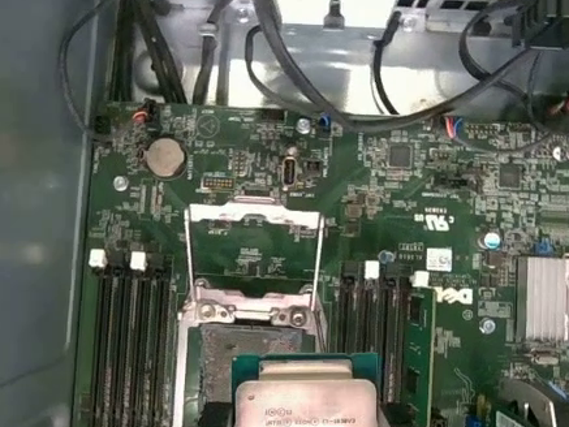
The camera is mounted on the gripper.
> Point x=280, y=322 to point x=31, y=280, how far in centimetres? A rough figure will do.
Around 12 cm, point to point.
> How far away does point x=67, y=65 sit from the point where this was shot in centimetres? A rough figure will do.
24 cm from the camera.
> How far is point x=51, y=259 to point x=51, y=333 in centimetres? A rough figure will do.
roughly 4 cm
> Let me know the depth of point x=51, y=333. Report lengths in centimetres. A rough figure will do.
That's 24 cm.
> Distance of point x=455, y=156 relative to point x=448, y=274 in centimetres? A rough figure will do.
They're about 6 cm apart.
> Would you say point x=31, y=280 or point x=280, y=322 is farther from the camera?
Point x=280, y=322.
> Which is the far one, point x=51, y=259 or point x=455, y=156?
Point x=455, y=156 sits farther back.
